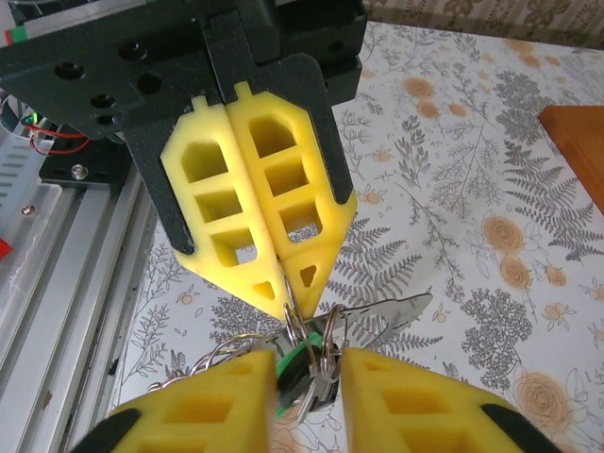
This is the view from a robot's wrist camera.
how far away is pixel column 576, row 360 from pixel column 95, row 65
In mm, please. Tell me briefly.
Close to 368 millimetres.
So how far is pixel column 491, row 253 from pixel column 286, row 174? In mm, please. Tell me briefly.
Straight line: 299 millimetres.
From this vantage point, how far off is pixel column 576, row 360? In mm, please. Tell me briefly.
Roughly 293 millimetres.
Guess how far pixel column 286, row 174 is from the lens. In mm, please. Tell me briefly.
It's about 102 millimetres away.
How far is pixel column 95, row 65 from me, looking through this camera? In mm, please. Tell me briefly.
I'd say 91 millimetres.
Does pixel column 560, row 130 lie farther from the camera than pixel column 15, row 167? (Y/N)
Y
